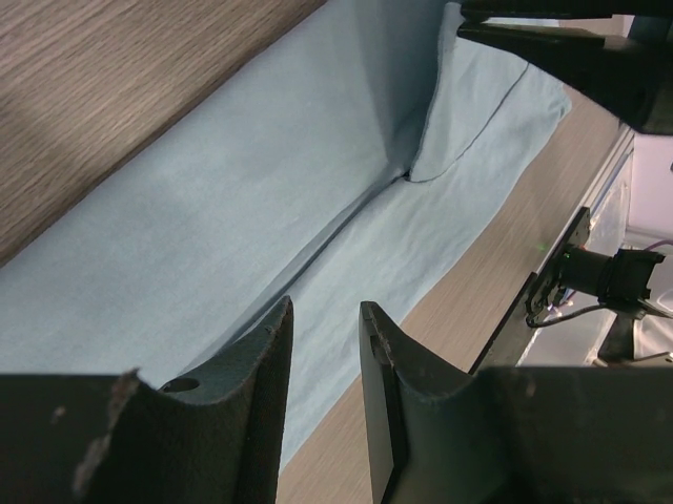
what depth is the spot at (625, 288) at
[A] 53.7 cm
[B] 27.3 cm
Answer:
A
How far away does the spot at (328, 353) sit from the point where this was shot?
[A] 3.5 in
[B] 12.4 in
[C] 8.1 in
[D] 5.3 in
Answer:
B
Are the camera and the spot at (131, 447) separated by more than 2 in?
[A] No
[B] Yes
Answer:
A
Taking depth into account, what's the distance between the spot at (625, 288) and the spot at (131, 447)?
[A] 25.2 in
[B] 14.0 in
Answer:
A
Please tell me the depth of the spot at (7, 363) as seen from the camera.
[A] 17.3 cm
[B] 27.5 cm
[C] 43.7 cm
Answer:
A
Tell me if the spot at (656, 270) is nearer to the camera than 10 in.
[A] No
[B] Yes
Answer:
A
